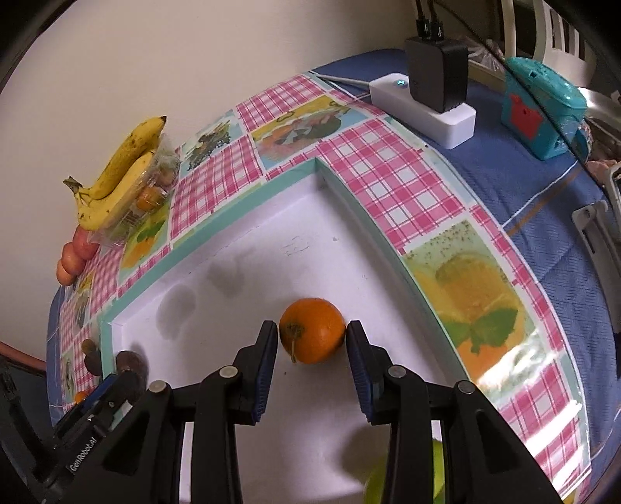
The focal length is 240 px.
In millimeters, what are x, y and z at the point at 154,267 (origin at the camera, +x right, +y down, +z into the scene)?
(-140, 1, 182)

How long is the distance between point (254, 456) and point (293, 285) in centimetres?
12.4

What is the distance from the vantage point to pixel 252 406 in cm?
6.4

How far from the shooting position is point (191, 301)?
185 mm

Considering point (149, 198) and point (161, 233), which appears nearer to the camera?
point (161, 233)

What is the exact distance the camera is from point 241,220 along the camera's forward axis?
0.181m

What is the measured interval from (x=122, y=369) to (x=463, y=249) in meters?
0.288

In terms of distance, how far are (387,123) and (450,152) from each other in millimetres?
63

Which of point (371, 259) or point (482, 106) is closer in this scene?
point (371, 259)

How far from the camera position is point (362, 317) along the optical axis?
135 millimetres

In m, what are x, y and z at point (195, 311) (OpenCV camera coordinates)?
(-0.095, 0.038, 0.180)

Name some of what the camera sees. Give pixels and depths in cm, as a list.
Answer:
- small orange (313, 330): 10.6 cm

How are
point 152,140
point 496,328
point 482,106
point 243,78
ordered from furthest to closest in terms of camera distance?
point 243,78 → point 152,140 → point 482,106 → point 496,328

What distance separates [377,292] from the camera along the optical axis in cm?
13.8

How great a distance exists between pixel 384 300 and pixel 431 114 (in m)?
0.162

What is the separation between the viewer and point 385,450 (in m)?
0.100

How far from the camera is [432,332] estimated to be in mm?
106

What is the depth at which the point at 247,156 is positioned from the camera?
234 millimetres
